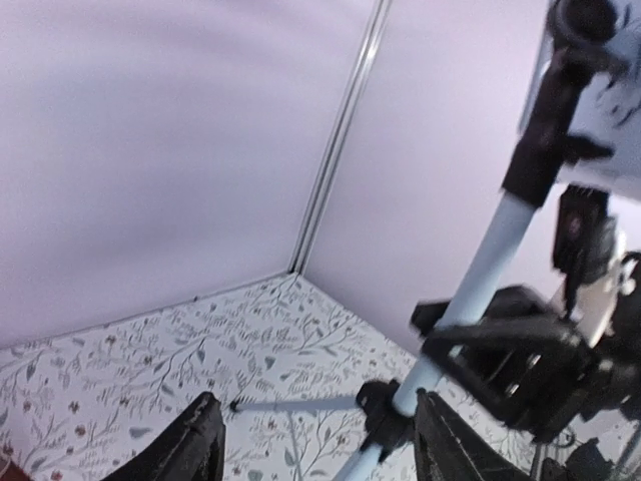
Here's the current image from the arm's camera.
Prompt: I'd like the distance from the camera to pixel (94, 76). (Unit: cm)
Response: About 33.9 cm

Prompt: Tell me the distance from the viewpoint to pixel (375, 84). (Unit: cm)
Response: About 72.6 cm

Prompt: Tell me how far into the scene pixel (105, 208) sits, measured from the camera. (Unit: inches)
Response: About 17.2 in

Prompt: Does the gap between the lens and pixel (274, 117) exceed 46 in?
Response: Nope

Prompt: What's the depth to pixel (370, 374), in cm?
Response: About 60.4 cm

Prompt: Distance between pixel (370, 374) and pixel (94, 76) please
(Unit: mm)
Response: About 656 mm

